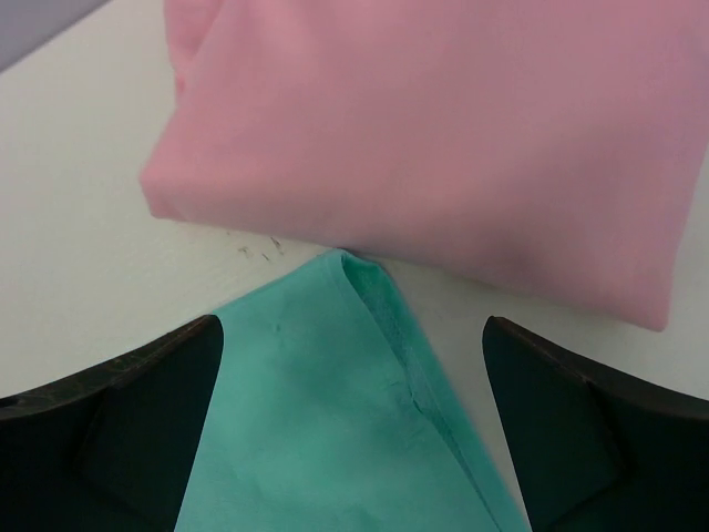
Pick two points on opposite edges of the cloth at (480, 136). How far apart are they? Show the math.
Actual span ~ 22.8 cm
Endpoints: (180, 94), (698, 167)
Span in the image = sqrt((698 - 180)**2 + (167 - 94)**2) = 523 px
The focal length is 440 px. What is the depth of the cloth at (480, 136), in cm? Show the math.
Depth = focal length * actual span / span in the image = 440 * 22.8 / 523 = 19.2 cm
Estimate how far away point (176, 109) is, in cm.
19.6
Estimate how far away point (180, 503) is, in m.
0.12
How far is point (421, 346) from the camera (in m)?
0.20
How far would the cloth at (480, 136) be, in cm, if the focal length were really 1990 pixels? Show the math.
Depth = focal length * actual span / span in the image = 1990 * 22.8 / 523 = 86.8 cm
